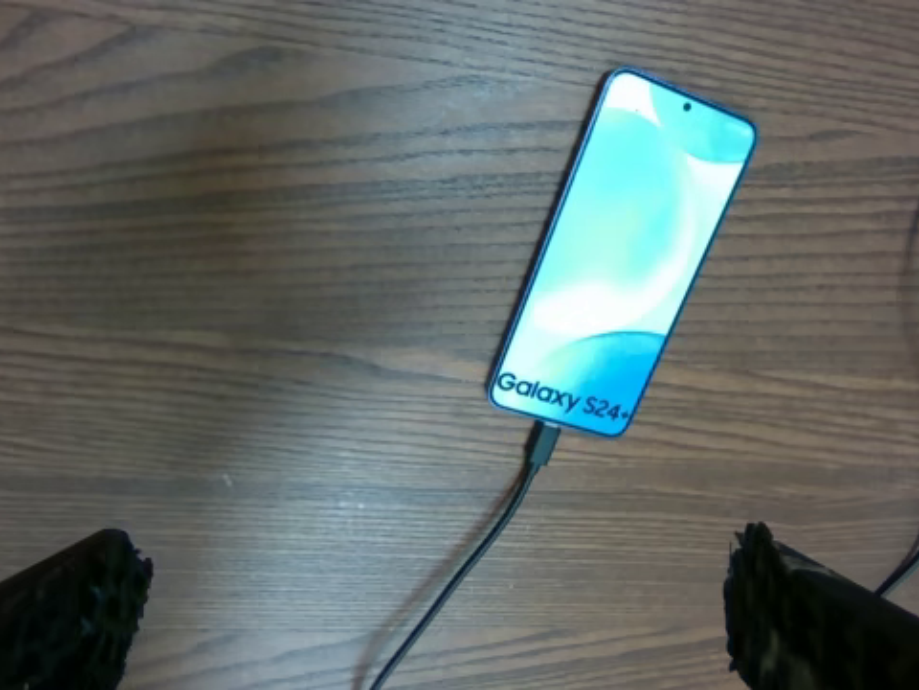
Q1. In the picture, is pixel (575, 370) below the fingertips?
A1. no

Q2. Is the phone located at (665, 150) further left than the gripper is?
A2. no

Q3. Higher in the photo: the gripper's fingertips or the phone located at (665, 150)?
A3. the phone located at (665, 150)

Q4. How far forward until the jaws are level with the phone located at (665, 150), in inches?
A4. 8.4 in

